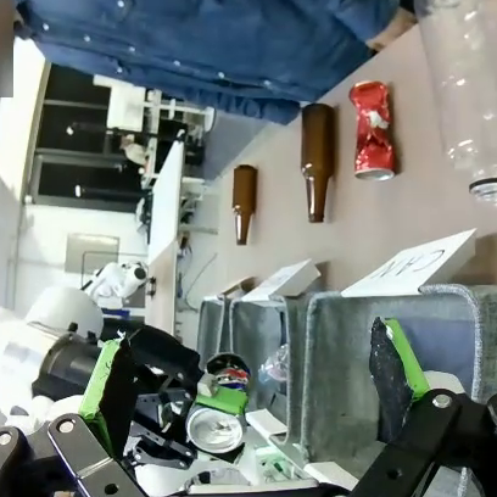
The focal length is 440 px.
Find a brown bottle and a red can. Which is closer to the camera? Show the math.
Brown bottle: at (319, 133), depth: about 69.2 cm
Red can: at (375, 161), depth: about 52.6 cm
Compare the depths: 52.6 < 69.2
Closer to the camera: red can
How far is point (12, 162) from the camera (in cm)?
428.8
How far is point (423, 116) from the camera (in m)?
0.49
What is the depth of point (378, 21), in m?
0.62
